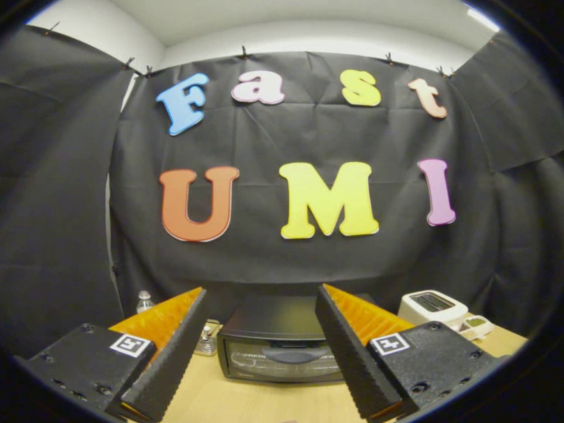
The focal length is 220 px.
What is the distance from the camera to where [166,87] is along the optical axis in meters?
0.83

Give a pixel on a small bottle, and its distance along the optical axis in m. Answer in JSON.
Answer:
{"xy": [145, 301], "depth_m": 0.427}

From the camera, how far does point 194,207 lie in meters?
0.73

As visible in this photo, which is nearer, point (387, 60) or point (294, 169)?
point (294, 169)

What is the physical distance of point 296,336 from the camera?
1.079ft

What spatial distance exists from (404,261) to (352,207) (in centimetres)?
30.1

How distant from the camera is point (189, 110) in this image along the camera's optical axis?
2.659ft

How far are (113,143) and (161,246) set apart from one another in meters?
0.57

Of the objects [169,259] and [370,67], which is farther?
[370,67]

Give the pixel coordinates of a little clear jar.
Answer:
(206, 339)

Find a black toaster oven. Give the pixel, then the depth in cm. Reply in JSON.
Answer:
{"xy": [279, 347], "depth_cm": 31.0}

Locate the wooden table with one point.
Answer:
[237, 407]

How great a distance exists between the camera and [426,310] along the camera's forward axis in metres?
0.40

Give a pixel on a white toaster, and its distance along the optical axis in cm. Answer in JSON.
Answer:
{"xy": [432, 306], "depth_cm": 41.7}

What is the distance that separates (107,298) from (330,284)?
32.65 inches

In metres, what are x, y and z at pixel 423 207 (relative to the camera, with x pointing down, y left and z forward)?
(-0.016, -0.545, 0.731)

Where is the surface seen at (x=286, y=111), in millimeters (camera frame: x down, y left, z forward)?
(-465, -24, 822)

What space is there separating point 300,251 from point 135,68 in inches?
54.26

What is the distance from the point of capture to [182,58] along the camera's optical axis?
921 mm

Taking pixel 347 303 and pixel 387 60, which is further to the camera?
pixel 387 60

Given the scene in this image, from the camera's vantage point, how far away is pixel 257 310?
440mm

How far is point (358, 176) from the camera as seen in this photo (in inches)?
30.50
